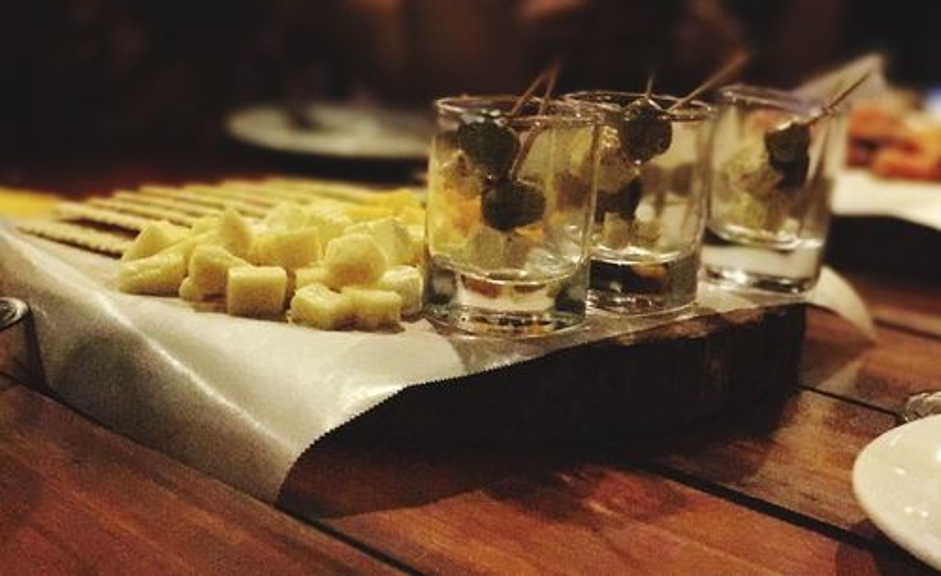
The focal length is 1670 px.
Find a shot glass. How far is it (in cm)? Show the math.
Position in the image: (509, 215)
Edge pixels: (503, 334), (516, 98)
Size in pixels = sqrt((516 - 503)^2 + (334 - 98)^2) = 236 px
Actual size ≈ 7.1 cm
Distance from the camera = focal length * actual size / size in pixels = 1670 * 7.1 / 236 = 50.2 cm
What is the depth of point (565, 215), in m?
0.504
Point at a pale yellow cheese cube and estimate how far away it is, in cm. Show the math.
Position in the image: (287, 247)
Edge pixels: (253, 251), (318, 245)
Size in pixels = sqrt((318 - 253)^2 + (251 - 245)^2) = 65 px
Actual size ≈ 2.1 cm
Distance from the camera = focal length * actual size / size in pixels = 1670 * 2.1 / 65 = 54.0 cm
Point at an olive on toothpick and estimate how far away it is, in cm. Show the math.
Position in the image: (798, 142)
Edge pixels: (778, 170), (864, 74)
Size in pixels = sqrt((864 - 778)^2 + (170 - 74)^2) = 129 px
Actual size ≈ 4.4 cm
Distance from the camera = focal length * actual size / size in pixels = 1670 * 4.4 / 129 = 57.0 cm
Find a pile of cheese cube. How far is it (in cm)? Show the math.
Position in the image: (292, 262)
Edge pixels: (123, 262), (420, 258)
Size in pixels = sqrt((420 - 123)^2 + (262 - 258)^2) = 297 px
Actual size ≈ 9.2 cm
Distance from the camera = focal length * actual size / size in pixels = 1670 * 9.2 / 297 = 51.7 cm
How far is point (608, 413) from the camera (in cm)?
50.7
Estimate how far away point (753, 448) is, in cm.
51.0
